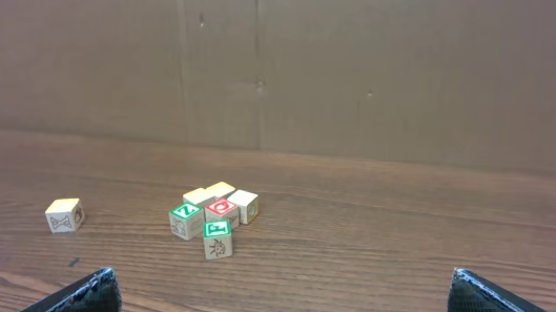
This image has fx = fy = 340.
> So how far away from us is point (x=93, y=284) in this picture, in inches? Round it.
3 inches.
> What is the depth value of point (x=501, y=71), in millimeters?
Point (x=501, y=71) sits about 519 millimeters away.
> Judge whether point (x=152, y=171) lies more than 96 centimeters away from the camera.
no
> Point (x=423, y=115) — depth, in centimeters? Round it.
57 centimeters from the camera.
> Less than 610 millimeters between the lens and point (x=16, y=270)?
yes
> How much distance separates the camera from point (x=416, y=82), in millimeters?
Roughly 553 millimeters.
